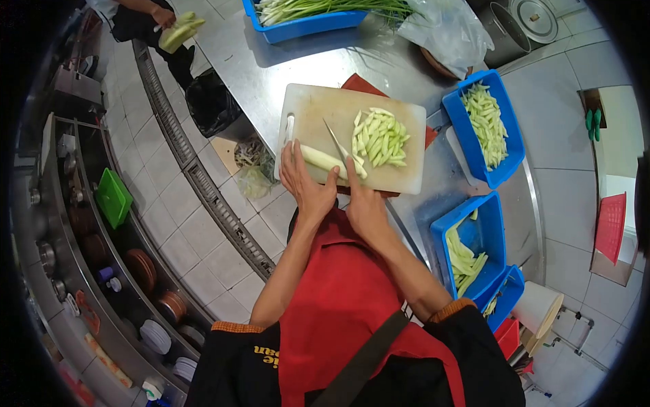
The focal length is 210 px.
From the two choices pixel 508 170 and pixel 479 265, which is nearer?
pixel 508 170

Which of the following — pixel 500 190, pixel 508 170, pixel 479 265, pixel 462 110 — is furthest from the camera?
pixel 500 190

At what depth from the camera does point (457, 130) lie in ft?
1.540

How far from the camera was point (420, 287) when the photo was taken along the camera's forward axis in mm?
335

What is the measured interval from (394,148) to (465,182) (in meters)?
0.286

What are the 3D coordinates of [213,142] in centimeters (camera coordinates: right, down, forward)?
(-79.2, -43.1, 130.2)

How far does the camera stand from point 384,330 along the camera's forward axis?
254mm

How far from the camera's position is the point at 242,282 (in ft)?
4.783

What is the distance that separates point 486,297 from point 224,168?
5.259ft

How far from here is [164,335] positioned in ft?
2.739

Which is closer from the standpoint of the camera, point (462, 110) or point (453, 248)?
point (462, 110)

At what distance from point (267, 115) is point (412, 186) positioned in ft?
1.265

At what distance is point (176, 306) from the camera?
3.947 feet

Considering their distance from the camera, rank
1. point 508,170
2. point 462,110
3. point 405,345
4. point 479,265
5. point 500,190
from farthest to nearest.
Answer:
point 500,190 > point 479,265 > point 508,170 > point 462,110 > point 405,345

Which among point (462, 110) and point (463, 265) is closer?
point (462, 110)

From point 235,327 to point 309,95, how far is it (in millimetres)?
492

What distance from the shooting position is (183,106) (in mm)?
1185

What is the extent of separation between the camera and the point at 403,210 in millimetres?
526

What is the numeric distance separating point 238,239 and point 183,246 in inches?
19.69

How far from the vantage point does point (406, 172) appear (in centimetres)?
47.6

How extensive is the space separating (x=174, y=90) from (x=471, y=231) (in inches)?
80.15

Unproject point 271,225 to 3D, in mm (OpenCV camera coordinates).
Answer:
(-371, 151, 1418)

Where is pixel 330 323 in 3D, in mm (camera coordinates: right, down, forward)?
(6, 147, 229)
